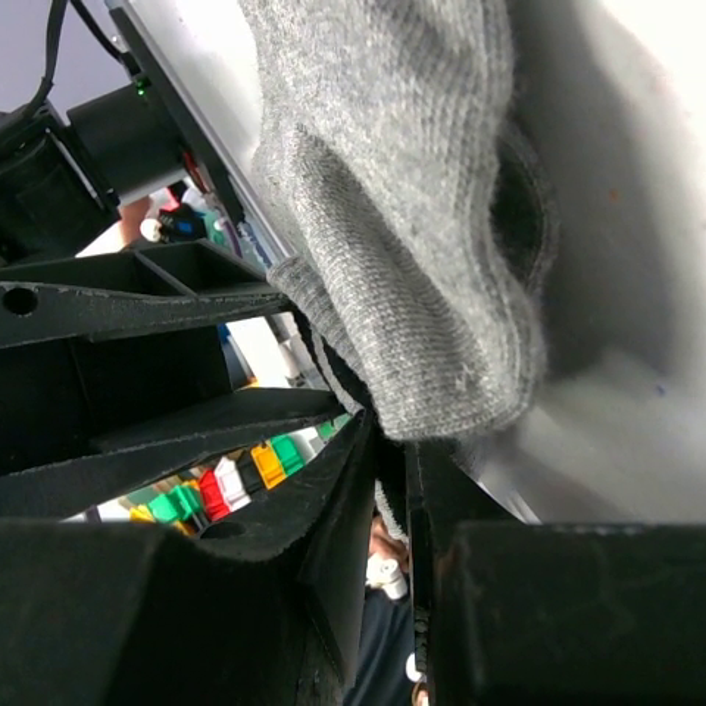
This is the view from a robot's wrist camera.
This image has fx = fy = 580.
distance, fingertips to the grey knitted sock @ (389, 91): 9.5 centimeters
